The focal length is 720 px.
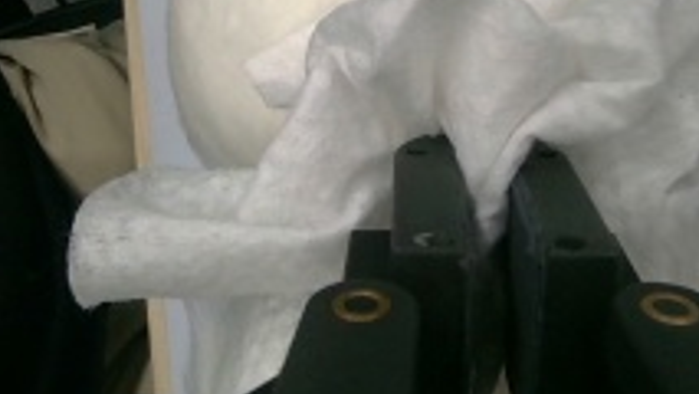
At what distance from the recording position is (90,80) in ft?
1.232

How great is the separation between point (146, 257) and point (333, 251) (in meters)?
0.025

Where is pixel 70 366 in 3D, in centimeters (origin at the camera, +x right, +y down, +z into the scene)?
(-12.3, 7.5, 33.4)

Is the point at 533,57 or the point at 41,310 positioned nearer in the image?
the point at 533,57

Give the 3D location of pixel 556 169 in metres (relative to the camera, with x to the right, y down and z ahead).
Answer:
(0.027, -0.004, 0.092)

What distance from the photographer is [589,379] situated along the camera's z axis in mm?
75

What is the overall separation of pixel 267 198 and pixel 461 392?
39 millimetres

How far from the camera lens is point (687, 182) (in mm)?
107

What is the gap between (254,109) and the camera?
14.4cm

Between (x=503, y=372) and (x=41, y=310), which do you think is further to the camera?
(x=41, y=310)

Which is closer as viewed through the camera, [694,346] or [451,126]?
[694,346]

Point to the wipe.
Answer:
(493, 90)

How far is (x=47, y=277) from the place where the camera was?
0.336 meters

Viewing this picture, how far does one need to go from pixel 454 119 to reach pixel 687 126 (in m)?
0.037

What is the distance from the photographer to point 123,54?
1.264ft

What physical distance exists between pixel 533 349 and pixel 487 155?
0.031 metres

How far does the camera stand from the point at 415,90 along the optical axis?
102mm

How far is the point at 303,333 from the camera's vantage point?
6.8 cm
